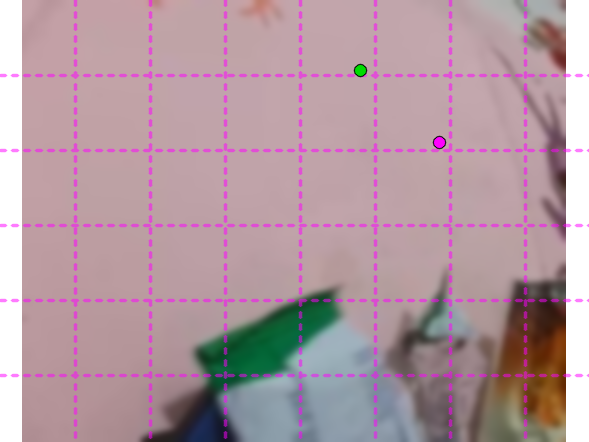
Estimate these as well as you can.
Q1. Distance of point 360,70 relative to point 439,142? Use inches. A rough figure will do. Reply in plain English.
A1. The estimated distance from point 360,70 to point 439,142 is 2 in.

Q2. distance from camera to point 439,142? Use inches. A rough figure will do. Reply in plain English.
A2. Measured from the camera, point 439,142 is 9 in away.

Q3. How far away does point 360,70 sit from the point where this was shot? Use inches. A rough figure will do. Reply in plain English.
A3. The camera is separated from point 360,70 by 9 in.

